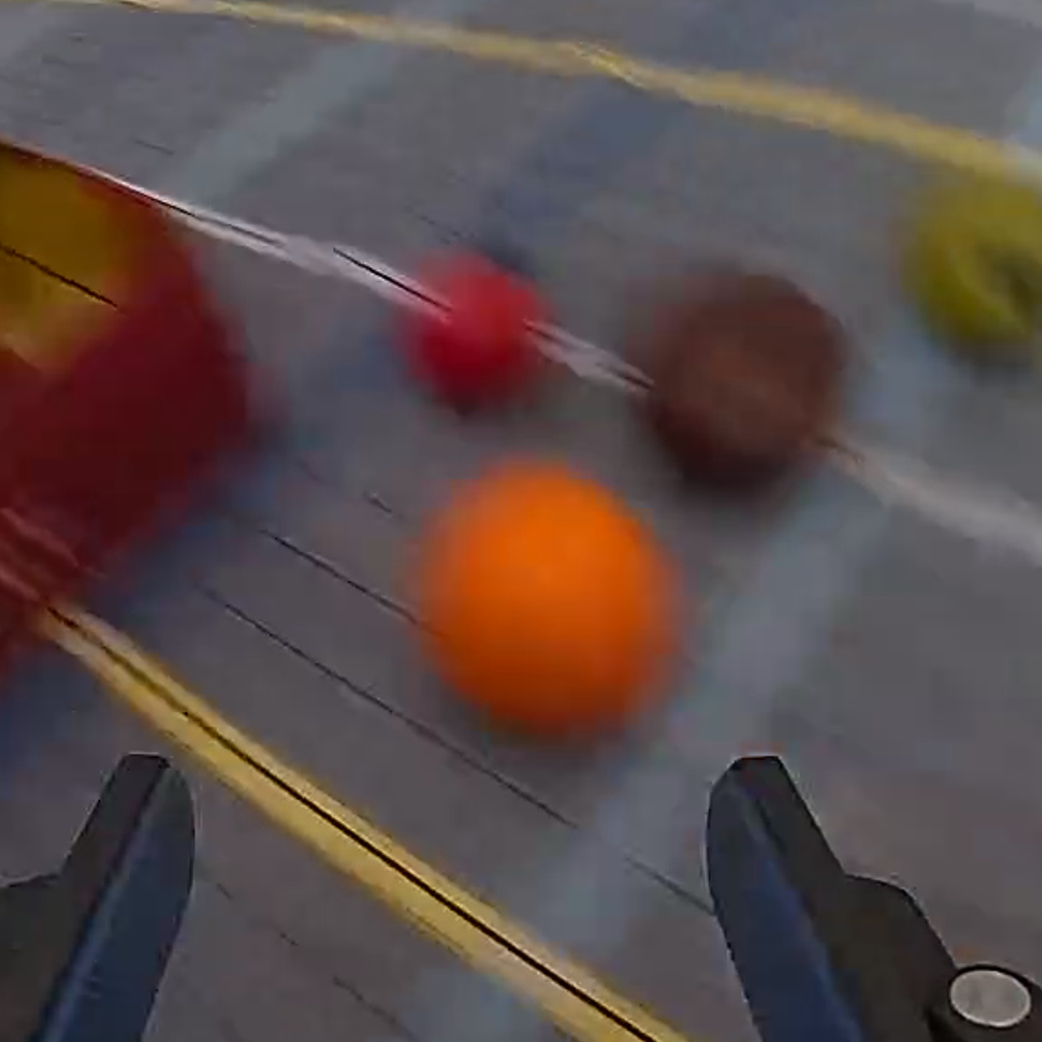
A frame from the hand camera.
Reading this image like a line of Arabic text, which would you reach first, the green tomato at [990, 268] or the red tomato at [474, 332]? the green tomato
If the red tomato at [474, 332] tows the brown fruit at [744, 372] behind it, which way is the pair heading in the image, left or right? left
If the green tomato at [990, 268] slid into the brown fruit at [744, 372], which way would the brown fruit at [744, 372] get knocked from the camera's view, right or left? left
